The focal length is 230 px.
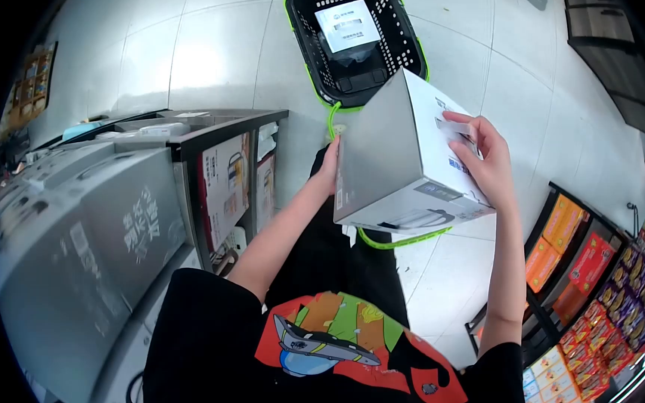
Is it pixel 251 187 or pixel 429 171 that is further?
pixel 251 187

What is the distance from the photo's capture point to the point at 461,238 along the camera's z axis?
1317mm

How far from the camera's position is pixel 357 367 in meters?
0.179

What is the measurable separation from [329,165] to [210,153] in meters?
0.271

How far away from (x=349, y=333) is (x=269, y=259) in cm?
16.1

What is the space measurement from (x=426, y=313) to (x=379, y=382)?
1.977 m

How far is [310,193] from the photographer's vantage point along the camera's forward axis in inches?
16.05

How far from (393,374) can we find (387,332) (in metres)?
0.087

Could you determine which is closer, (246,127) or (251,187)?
(246,127)

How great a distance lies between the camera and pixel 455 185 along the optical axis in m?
0.228

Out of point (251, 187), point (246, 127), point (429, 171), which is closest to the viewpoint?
point (429, 171)

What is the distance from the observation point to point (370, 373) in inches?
7.01

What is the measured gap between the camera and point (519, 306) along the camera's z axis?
0.220m

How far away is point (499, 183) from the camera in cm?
20.6

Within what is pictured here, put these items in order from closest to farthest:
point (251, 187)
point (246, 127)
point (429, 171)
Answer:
point (429, 171), point (246, 127), point (251, 187)

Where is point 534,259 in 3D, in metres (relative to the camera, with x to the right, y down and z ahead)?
(1.626, 0.419, 1.147)

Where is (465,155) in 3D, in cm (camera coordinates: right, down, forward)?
(17.0, -5.9, 23.3)

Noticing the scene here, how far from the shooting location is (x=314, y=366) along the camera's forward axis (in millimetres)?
173

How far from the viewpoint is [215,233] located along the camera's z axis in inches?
21.28

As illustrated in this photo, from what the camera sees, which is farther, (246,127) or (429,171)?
(246,127)

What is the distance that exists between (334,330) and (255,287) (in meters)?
0.135

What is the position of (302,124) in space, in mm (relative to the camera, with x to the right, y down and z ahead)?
(-105, -391, 1122)

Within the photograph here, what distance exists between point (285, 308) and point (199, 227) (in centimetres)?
29.5
